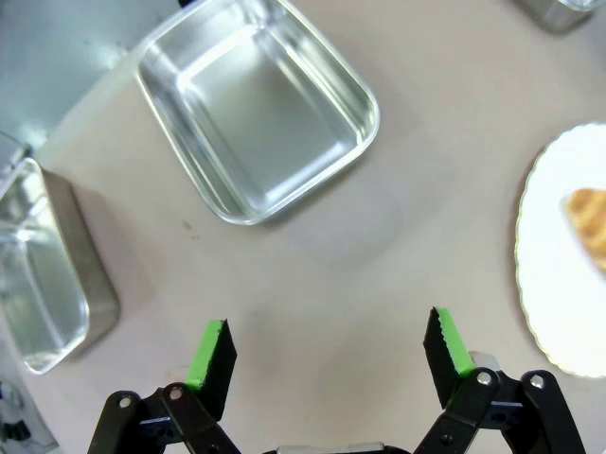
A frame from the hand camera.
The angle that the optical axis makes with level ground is 80°.
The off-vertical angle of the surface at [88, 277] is 11°.
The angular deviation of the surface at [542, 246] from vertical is 83°.
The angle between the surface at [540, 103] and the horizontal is 0°.
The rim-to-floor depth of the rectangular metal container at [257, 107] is 2.1 in.
